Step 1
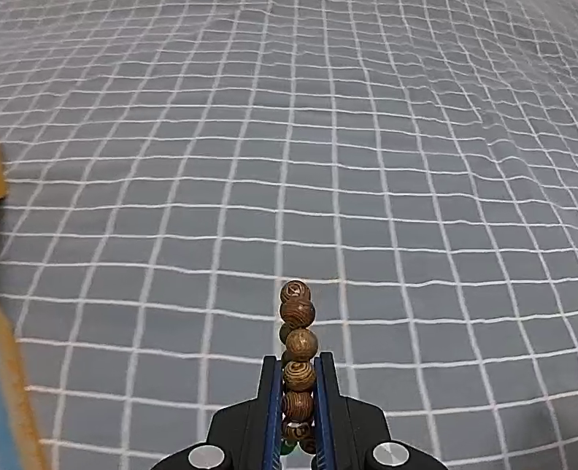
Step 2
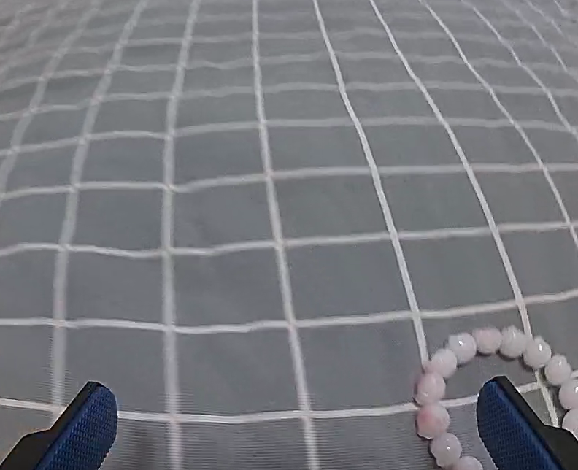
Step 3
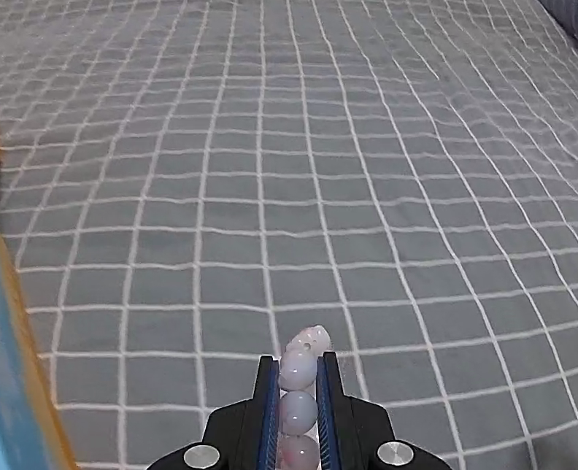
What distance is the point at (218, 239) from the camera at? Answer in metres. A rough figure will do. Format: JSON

{"value_m": 0.34}

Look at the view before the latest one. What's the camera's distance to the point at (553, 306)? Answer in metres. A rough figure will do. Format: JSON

{"value_m": 0.17}

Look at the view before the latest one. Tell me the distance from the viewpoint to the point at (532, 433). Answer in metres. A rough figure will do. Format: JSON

{"value_m": 0.08}

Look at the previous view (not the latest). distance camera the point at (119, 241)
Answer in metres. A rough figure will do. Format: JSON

{"value_m": 0.19}

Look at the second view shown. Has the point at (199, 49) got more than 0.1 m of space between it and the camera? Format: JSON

{"value": true}

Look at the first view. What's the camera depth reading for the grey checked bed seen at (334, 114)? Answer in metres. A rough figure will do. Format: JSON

{"value_m": 0.52}

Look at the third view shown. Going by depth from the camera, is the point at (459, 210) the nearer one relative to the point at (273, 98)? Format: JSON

{"value": true}

